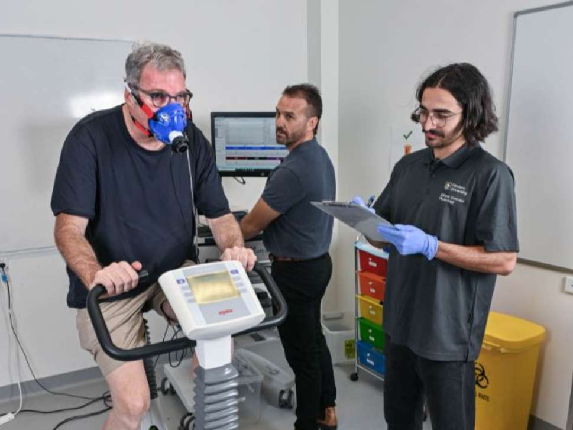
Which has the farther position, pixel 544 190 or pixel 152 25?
pixel 152 25

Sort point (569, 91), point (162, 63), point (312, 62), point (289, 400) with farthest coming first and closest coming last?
point (312, 62), point (289, 400), point (569, 91), point (162, 63)

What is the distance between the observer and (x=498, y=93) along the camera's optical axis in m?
2.36

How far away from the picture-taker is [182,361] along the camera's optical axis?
2979mm

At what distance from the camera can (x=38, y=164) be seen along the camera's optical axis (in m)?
2.82

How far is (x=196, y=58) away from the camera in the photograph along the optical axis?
320 centimetres

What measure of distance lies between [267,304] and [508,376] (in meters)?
1.18

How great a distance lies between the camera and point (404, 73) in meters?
2.93

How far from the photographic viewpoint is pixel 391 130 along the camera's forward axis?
3035 millimetres

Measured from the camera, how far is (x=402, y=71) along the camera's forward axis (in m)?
2.94

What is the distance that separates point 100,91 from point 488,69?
2.28 m

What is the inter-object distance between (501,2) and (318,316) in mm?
1823

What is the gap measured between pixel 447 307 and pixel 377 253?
1156 mm

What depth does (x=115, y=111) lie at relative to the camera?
63.8 inches

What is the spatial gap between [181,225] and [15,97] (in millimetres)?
1741

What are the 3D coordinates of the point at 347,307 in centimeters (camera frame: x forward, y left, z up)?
(371, -49, -74)

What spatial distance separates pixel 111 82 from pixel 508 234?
2516 millimetres

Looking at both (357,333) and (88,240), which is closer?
(88,240)

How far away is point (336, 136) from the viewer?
3617 millimetres

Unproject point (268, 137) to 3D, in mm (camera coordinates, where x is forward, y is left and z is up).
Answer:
(2934, 112, 489)

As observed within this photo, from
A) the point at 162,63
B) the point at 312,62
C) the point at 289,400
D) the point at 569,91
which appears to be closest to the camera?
the point at 162,63

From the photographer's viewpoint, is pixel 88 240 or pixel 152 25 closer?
pixel 88 240

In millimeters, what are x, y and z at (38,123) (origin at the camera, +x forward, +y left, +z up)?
(2794, 1489, 547)
